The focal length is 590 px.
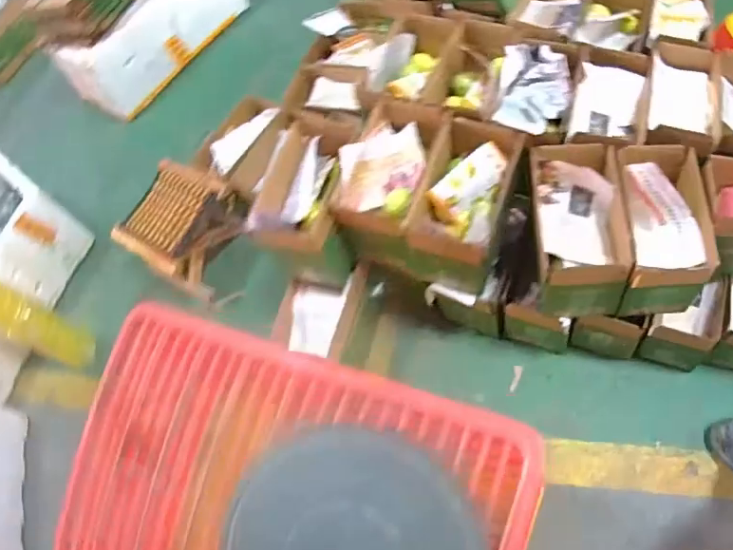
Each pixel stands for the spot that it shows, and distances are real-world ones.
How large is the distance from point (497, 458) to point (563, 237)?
49.5 cm

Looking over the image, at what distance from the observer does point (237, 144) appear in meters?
1.431

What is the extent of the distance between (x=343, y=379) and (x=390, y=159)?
1.784 feet

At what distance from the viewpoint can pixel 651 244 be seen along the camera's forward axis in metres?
0.874

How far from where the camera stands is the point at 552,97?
1061 millimetres

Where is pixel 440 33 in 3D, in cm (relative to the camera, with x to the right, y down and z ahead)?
(11.9, -49.3, 111.7)

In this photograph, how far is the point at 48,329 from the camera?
1.434m

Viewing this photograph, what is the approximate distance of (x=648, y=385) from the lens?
1.106 meters

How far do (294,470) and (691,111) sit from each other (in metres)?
0.929

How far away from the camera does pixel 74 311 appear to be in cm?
159.7

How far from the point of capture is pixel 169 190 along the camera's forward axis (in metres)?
1.426

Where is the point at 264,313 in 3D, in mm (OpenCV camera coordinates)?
(-262, 90, 1473)

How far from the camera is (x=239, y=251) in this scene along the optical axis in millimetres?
1500

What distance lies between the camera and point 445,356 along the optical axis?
1.255m

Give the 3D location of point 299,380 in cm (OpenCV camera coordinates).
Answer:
(-7.6, 11.3, 64.5)
